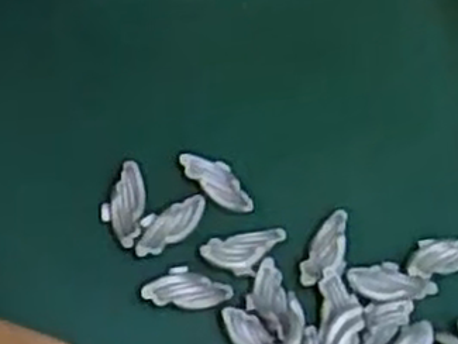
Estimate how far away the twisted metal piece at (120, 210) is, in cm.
28.3
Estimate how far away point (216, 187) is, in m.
0.286
